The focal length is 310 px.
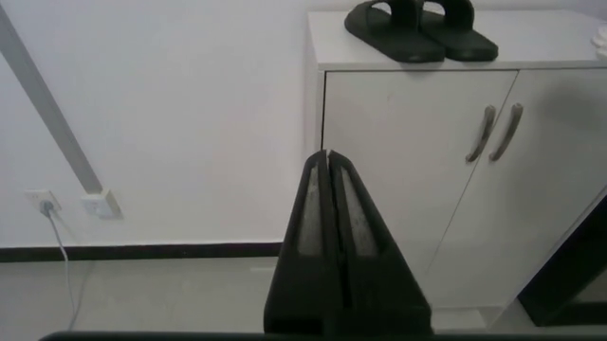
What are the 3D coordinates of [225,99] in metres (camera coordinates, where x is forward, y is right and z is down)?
(0.579, -0.142, -0.142)

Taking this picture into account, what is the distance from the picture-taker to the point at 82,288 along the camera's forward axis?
78.4 centimetres

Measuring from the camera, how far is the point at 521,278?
59.1cm

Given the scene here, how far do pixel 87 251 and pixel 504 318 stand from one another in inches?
43.10

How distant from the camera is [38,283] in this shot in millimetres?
791

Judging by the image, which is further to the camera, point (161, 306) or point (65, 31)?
point (161, 306)

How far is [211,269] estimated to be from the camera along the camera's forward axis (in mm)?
827

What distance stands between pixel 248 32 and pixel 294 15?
81 millimetres

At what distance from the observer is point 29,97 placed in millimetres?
540

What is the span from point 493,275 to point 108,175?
0.82 metres

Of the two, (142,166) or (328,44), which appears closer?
(328,44)

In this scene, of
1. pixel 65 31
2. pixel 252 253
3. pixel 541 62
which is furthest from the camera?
pixel 252 253

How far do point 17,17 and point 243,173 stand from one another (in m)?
0.45

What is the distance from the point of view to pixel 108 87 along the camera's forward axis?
0.55 m

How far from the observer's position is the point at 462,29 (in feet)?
1.19

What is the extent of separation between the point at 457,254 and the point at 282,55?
46.5 cm

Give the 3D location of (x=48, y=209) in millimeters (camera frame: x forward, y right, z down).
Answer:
(720, -594, 82)

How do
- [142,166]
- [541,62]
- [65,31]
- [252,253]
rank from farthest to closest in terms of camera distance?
[252,253]
[142,166]
[65,31]
[541,62]

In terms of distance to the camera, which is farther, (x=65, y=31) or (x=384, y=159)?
(x=65, y=31)

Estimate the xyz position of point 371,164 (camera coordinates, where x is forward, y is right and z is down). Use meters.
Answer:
(0.392, 0.090, -0.014)

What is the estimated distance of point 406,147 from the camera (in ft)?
1.25

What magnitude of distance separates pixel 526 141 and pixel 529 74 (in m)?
0.10

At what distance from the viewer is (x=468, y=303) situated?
2.155 feet
